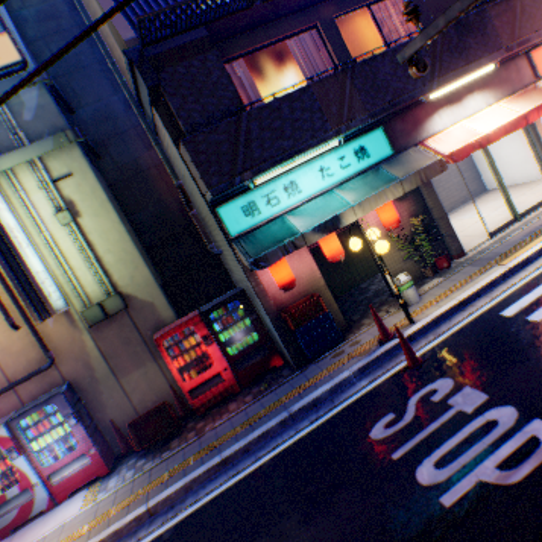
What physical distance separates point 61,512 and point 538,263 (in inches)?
436

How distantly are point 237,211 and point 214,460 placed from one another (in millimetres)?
4907

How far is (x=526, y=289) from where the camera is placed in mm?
9026

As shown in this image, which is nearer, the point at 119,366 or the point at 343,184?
the point at 343,184

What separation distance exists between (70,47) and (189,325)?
29.1ft

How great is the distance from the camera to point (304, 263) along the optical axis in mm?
11802

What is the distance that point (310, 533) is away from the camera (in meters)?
6.18

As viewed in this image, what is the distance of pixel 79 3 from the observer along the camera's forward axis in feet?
38.2

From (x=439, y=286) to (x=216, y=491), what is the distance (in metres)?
6.46

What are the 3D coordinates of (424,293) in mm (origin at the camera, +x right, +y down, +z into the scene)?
(3709, 533, 11299)

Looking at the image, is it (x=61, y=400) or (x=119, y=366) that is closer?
(x=61, y=400)

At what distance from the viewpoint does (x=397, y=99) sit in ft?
33.5

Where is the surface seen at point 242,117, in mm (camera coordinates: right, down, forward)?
(-526, -3060, 9622)

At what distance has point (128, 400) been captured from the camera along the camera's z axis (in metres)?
12.4

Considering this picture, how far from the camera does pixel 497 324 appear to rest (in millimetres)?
8376

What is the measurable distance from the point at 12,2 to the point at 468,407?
1521cm

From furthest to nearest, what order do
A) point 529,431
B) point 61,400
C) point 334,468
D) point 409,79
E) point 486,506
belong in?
point 61,400 > point 409,79 > point 334,468 > point 529,431 > point 486,506

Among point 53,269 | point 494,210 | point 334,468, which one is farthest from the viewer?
point 494,210

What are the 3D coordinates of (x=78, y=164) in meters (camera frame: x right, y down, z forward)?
(-4.37, -2.52, 11.93)

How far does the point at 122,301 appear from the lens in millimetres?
11876

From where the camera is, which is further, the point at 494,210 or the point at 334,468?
the point at 494,210

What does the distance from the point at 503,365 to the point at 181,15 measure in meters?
8.05

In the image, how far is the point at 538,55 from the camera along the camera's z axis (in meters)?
11.9
